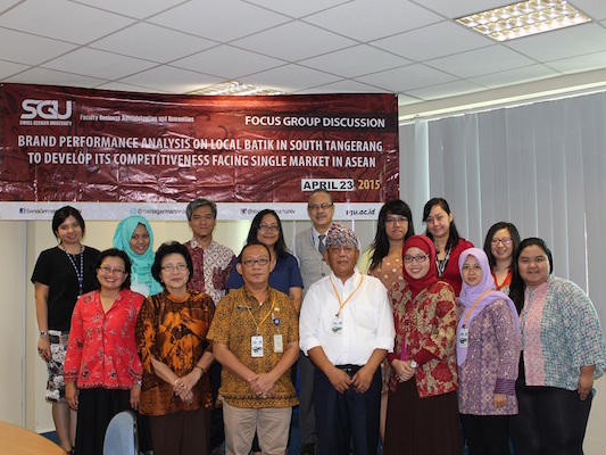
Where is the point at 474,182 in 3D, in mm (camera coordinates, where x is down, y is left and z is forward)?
(-400, -1529, 5759)

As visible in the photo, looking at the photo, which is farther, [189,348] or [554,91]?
[554,91]

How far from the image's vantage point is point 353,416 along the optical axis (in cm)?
347

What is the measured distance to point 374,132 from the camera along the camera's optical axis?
18.6 ft

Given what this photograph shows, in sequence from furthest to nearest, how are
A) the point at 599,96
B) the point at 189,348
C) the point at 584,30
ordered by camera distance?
the point at 599,96, the point at 584,30, the point at 189,348

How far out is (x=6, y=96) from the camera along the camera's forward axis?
17.0 feet

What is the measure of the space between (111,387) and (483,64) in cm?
350

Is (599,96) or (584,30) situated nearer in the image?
(584,30)

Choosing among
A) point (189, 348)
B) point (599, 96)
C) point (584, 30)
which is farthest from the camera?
point (599, 96)

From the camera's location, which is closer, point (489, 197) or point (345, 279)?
point (345, 279)

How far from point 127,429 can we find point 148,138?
142 inches

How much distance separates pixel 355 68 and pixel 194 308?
240 cm

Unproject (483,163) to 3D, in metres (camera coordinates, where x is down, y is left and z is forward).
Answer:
(-0.57, -1.59, 5.70)

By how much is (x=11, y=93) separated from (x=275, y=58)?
220cm

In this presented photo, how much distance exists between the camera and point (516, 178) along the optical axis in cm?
548

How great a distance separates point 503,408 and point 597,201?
2.43 m

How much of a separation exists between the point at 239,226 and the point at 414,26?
13.3 feet

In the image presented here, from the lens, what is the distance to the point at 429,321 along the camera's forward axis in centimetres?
334

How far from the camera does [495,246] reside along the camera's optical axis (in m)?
3.85

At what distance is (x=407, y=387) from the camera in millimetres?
3378

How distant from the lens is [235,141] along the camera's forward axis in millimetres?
5569

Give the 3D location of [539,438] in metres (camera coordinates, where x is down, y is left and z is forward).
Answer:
(1.14, -1.28, 3.48)

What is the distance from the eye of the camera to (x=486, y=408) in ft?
10.8
